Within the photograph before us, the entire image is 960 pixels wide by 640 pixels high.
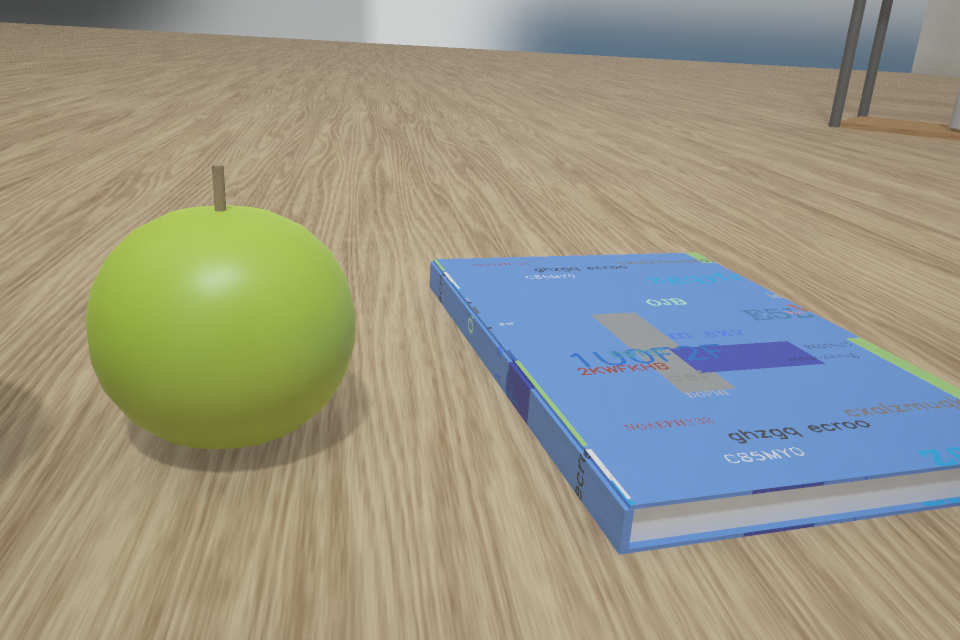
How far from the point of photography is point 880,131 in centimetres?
103.1

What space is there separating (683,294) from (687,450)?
0.118 m

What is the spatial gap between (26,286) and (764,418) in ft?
0.839

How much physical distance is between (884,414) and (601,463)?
0.271 ft

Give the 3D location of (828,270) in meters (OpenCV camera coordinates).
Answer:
(0.164, -0.023, 0.368)

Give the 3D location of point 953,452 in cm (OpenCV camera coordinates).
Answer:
(11.0, 3.1, 18.1)

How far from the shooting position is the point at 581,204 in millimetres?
480

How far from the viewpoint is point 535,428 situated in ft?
0.657

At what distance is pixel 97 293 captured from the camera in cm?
16.6

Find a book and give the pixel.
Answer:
(702, 397)

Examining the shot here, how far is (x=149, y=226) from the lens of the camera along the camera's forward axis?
171mm

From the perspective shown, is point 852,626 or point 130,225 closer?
point 852,626

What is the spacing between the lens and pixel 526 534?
161 millimetres

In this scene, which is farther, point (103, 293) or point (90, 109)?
point (90, 109)

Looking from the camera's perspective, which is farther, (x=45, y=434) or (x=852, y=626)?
(x=45, y=434)

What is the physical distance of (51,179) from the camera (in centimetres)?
46.2

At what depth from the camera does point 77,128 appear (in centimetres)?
65.9

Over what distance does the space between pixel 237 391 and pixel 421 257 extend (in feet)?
0.641
